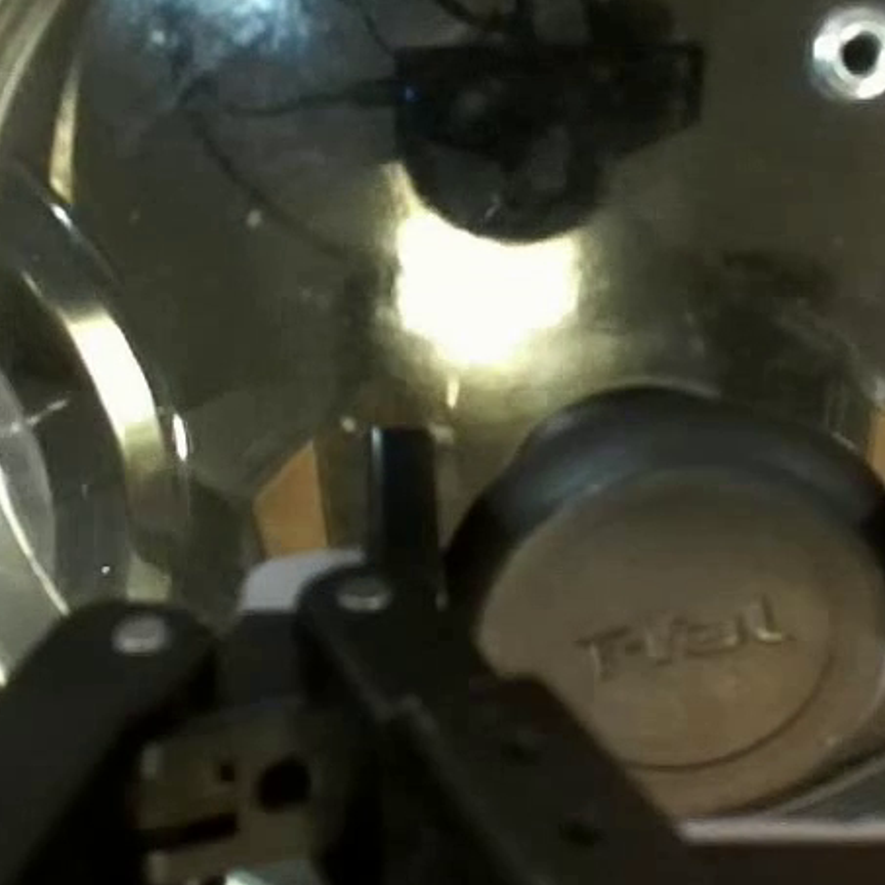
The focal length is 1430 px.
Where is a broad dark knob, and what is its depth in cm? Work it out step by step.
Position in the image: (690, 649)
Opposite edges: (530, 441), (874, 727)
Apparent span = sqrt((874 - 530)^2 + (727 - 441)^2) = 447 px
Physical span: about 5.1 cm
Distance from the camera = focal length * physical span / apparent span = 1430 * 5.1 / 447 = 16.3 cm
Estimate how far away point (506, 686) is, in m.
0.10
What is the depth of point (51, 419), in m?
0.23
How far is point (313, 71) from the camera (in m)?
0.22
